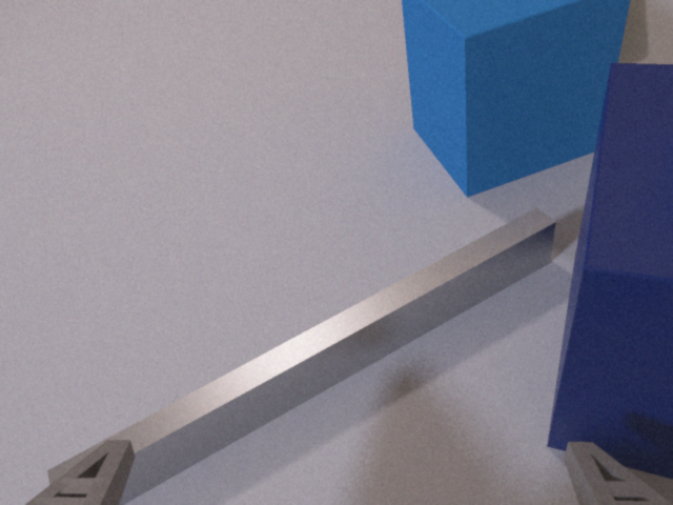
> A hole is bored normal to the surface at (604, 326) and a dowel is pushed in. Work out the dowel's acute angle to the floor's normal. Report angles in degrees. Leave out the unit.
90
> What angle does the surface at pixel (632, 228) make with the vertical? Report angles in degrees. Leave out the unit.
90
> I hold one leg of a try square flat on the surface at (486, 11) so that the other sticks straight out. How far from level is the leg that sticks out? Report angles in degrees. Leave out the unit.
90
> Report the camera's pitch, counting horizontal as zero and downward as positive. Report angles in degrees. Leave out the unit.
46
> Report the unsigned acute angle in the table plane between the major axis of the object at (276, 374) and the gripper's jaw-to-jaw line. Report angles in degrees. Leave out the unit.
29
